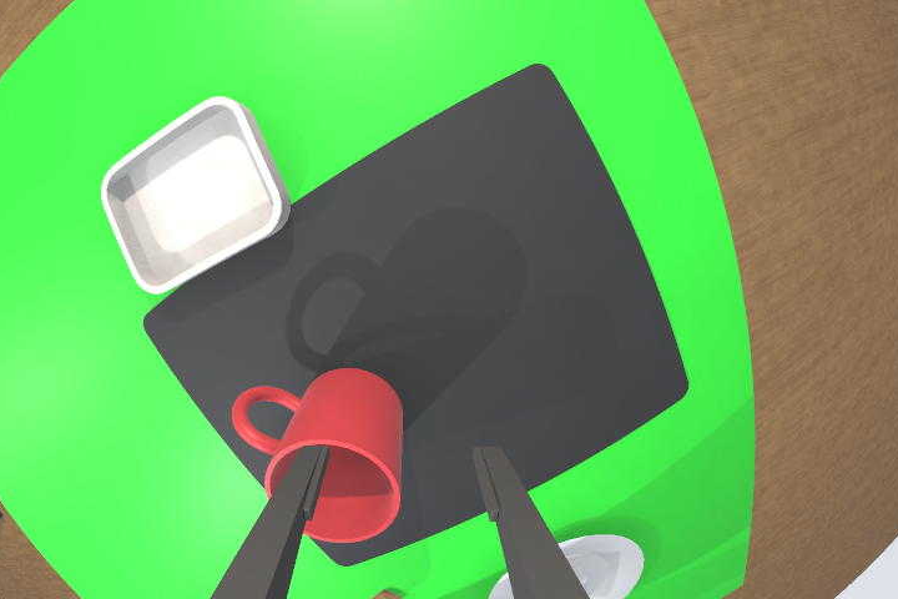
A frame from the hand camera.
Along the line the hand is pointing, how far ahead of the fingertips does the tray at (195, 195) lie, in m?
0.162 m

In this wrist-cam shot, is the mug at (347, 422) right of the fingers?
No

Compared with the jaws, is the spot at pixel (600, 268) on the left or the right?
Right

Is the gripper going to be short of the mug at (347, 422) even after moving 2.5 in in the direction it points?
Yes

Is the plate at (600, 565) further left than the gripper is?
No

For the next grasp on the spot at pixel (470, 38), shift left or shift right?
Right

